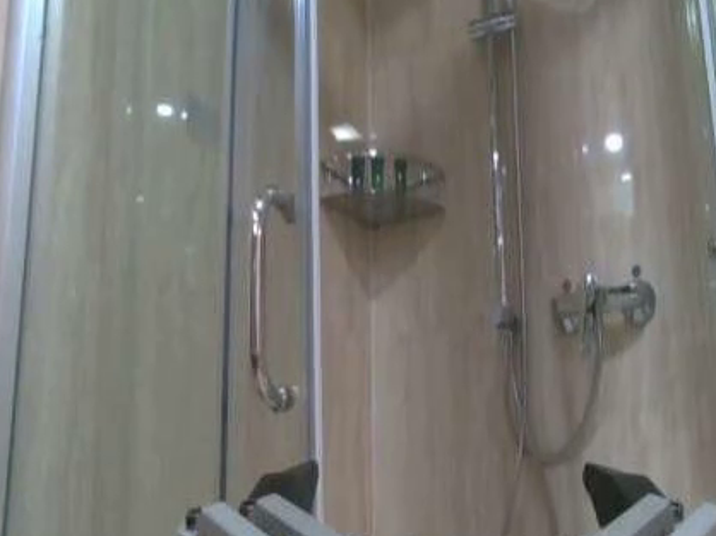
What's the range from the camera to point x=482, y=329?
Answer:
approximately 120.8 centimeters
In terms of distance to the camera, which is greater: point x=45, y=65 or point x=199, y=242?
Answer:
point x=45, y=65
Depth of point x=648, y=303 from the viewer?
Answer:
approximately 101.2 centimeters
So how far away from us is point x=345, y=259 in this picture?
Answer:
approximately 134.6 centimeters
